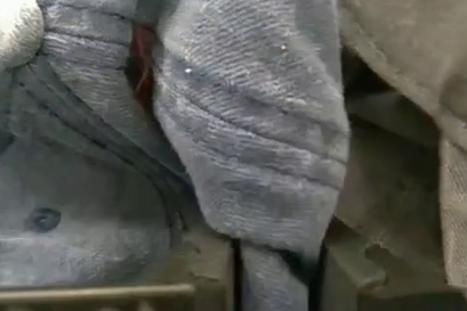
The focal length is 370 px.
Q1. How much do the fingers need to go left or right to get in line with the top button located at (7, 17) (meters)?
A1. 0.07 meters to the left or so.

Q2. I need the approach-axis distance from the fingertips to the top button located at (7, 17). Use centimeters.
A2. 1 centimeter forward.

